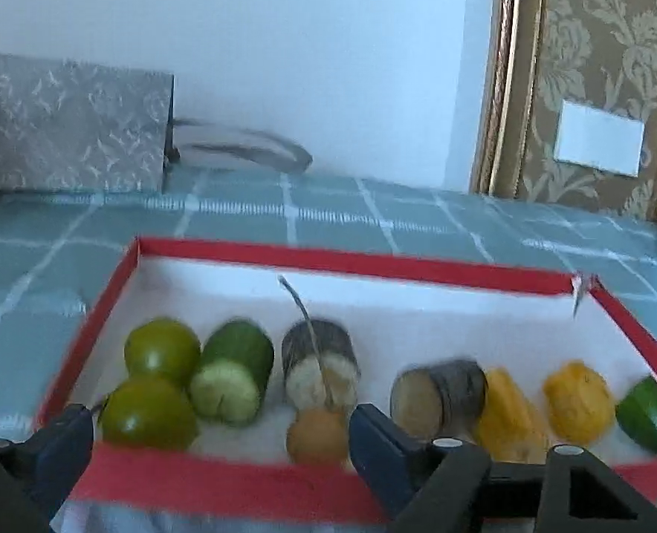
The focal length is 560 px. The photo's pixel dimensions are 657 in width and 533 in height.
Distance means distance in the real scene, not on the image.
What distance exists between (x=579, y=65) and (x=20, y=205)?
2.471 feet

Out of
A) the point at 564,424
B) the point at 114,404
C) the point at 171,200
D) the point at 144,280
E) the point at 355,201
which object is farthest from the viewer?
the point at 355,201

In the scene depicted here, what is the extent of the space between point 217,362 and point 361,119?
647 millimetres

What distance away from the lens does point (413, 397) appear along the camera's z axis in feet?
0.757

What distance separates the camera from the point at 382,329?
0.328 meters

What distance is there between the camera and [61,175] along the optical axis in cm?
46.3

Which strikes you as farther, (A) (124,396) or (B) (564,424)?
(B) (564,424)

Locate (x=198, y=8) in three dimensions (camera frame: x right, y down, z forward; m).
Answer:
(-0.169, -0.366, 0.709)

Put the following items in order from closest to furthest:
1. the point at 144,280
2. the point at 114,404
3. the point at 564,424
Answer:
the point at 114,404
the point at 564,424
the point at 144,280

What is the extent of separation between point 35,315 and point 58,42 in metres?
0.583

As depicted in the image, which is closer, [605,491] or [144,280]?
[605,491]

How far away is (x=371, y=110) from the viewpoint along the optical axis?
80.2 cm

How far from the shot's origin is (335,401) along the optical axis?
9.35 inches

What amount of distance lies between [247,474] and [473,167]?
0.671 metres

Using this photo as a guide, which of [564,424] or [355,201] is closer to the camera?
[564,424]

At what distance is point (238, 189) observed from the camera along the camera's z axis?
561mm

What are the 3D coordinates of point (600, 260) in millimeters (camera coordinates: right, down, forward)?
(287, -7, 535)

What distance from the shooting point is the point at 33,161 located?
454 millimetres

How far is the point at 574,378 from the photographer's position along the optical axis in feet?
0.858

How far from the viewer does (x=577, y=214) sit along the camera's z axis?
2.295ft

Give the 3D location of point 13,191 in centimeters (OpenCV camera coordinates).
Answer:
(-29.7, -7.4, 46.7)

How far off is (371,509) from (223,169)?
1.635 feet

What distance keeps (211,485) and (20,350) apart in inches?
5.78
